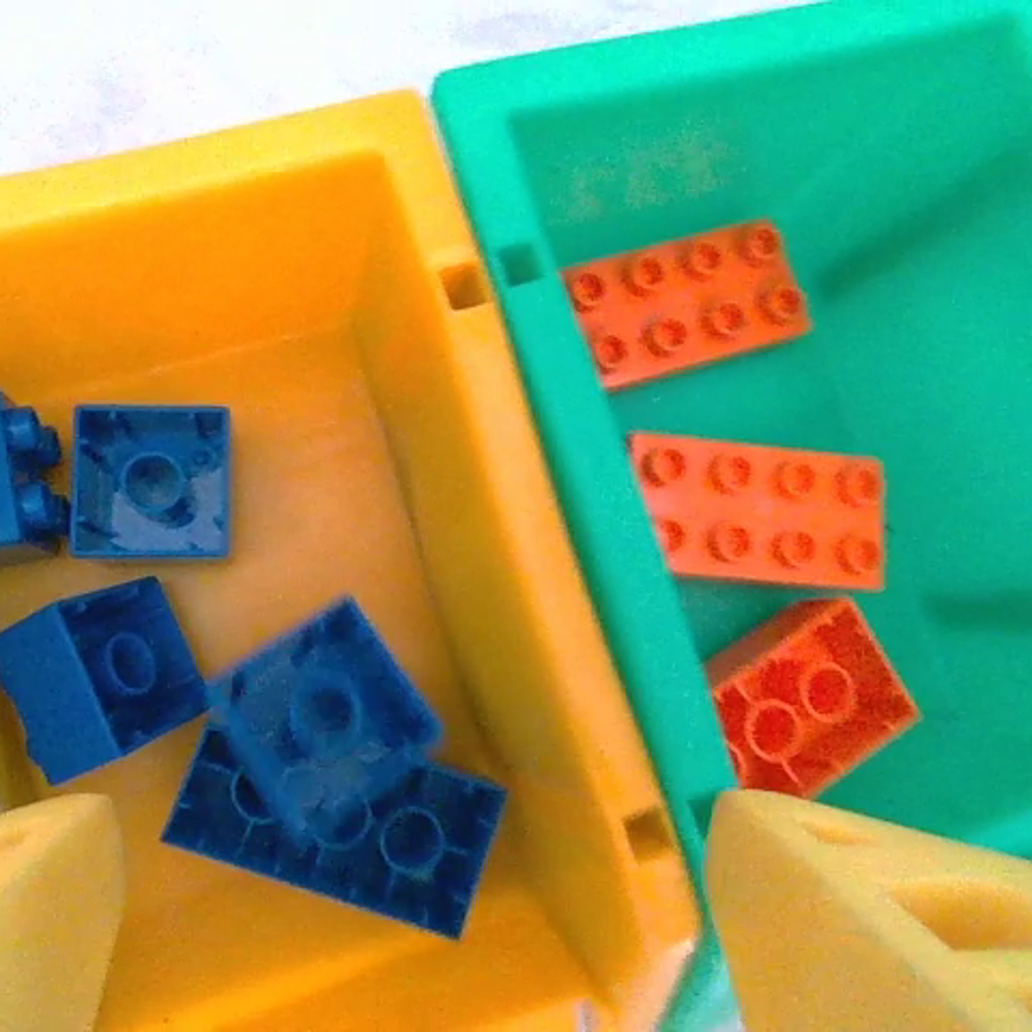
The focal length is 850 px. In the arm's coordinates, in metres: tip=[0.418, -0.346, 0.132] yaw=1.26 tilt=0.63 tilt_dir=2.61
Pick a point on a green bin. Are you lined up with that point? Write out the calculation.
Green bin: pixel (979, 213)
Where the gripper would land, going straight down: (349, 755)
Error right in the image ≈ 0.125 m
Error up in the image ≈ 0.106 m
Image right, in the arm's axes = (cos(yaw), sin(yaw)) = (cos(1.26), sin(1.26)) = (0.306, 0.952)
Image up, in the arm's axes = (-sin(yaw), cos(yaw)) = (-0.952, 0.306)
Move = error right · image right + error up · image up = 0.125 · (0.306, 0.952) + 0.106 · (-0.952, 0.306) = (-0.063, 0.151) m
New position = tip + move = (0.418, -0.346) + (-0.063, 0.151) = (0.355, -0.195) m
Distance to move = √((-0.063)² + 0.151²) = 0.164 m
Lined up (within 0.02 m)? 0.164 ≥ 0.02, so no
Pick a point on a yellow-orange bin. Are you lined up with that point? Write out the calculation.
Yellow-orange bin: pixel (162, 259)
Where the gripper would land, going straight down: (349, 755)
Error right in the image ≈ -0.035 m
Error up in the image ≈ 0.087 m
Image right, in the arm's axes = (cos(yaw), sin(yaw)) = (cos(1.26), sin(1.26)) = (0.306, 0.952)
Image up, in the arm's axes = (-sin(yaw), cos(yaw)) = (-0.952, 0.306)
Move = error right · image right + error up · image up = -0.035 · (0.306, 0.952) + 0.087 · (-0.952, 0.306) = (-0.094, -0.007) m
New position = tip + move = (0.418, -0.346) + (-0.094, -0.007) = (0.324, -0.353) m
Distance to move = √((-0.094)² + (-0.007)²) = 0.094 m
Lined up (within 0.02 m)? 0.094 ≥ 0.02, so no
